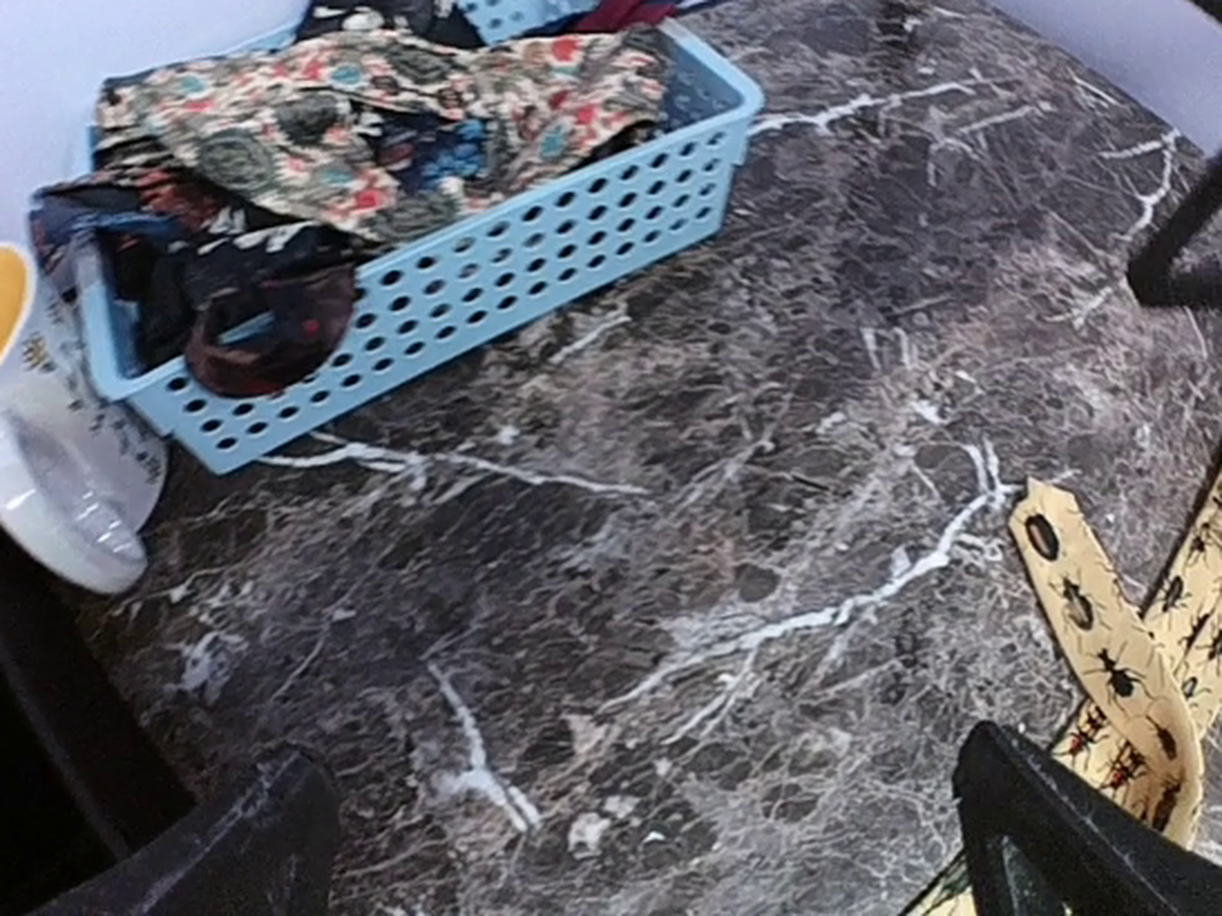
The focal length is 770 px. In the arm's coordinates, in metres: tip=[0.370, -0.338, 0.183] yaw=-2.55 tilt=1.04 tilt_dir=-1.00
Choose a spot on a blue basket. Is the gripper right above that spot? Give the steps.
Blue basket: pixel (474, 280)
Going straight down, the gripper lands at: (625, 834)
Gap right in the picture ≈ -0.061 m
Gap up in the picture ≈ 0.199 m
Picture right, in the arm's axes = (cos(yaw), sin(yaw)) = (cos(-2.55), sin(-2.55)) = (-0.830, -0.558)
Picture up, in the arm's axes = (-sin(yaw), cos(yaw)) = (0.558, -0.830)
Move = gap right · picture right + gap up · picture up = -0.061 · (-0.830, -0.558) + 0.199 · (0.558, -0.830) = (0.162, -0.131) m
New position = tip + move = (0.370, -0.338) + (0.162, -0.131) = (0.532, -0.469) m
Distance to move = √(0.162² + (-0.131)²) = 0.208 m
Lined up (within 0.02 m)? 0.208 ≥ 0.02, so no
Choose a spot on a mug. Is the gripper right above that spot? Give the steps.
Mug: pixel (56, 463)
Going straight down, the gripper lands at: (625, 834)
Gap right in the picture ≈ -0.204 m
Gap up in the picture ≈ 0.095 m
Picture right, in the arm's axes = (cos(yaw), sin(yaw)) = (cos(-2.55), sin(-2.55)) = (-0.830, -0.558)
Picture up, in the arm's axes = (-sin(yaw), cos(yaw)) = (0.558, -0.830)
Move = gap right · picture right + gap up · picture up = -0.204 · (-0.830, -0.558) + 0.095 · (0.558, -0.830) = (0.222, 0.035) m
New position = tip + move = (0.370, -0.338) + (0.222, 0.035) = (0.592, -0.303) m
Distance to move = √(0.222² + 0.035²) = 0.225 m
Lined up (within 0.02 m)? 0.225 ≥ 0.02, so no
